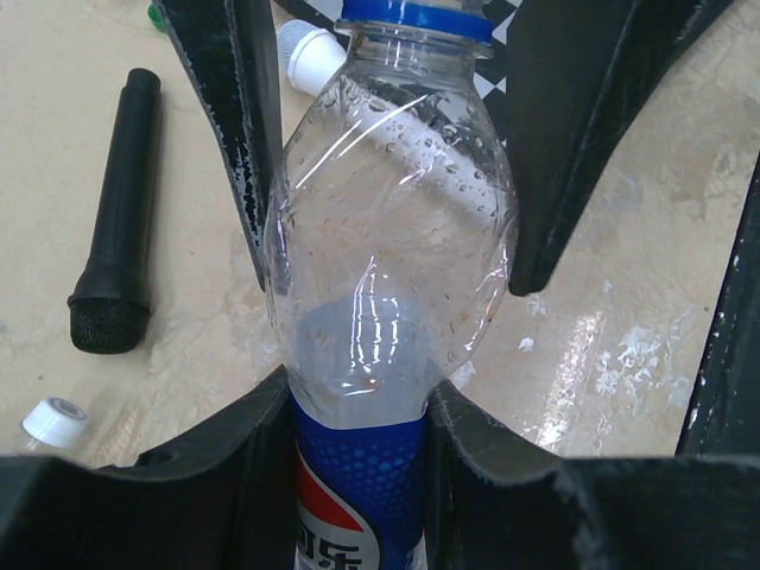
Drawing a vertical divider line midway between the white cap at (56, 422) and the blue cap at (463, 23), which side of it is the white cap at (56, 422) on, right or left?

left

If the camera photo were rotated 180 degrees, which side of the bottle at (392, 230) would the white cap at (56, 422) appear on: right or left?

right

